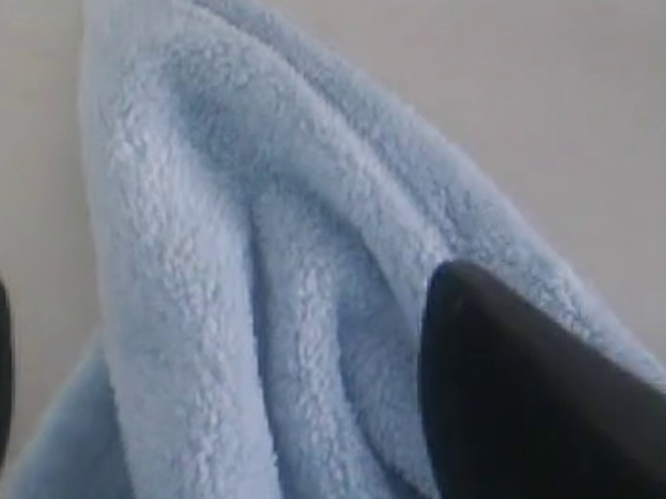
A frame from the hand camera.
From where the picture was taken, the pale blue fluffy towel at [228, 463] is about 0.20 m away.
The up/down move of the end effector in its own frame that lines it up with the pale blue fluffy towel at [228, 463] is 0.07 m down.
